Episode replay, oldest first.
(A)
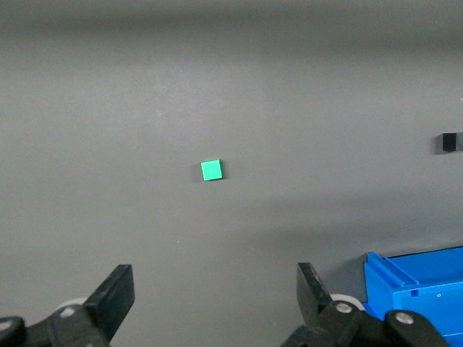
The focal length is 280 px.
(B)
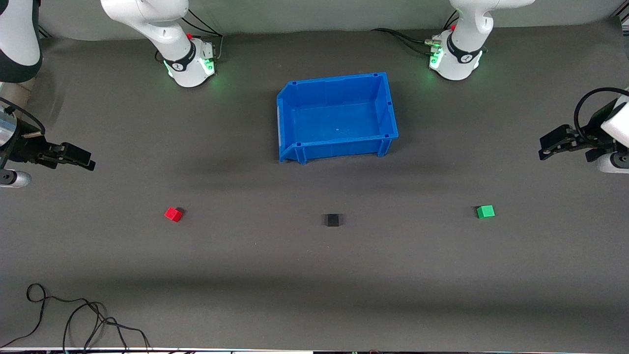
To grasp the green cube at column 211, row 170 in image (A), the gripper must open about 41 mm.
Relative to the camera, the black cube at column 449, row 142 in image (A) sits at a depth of 553 mm.
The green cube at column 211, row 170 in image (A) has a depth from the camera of 544 mm.
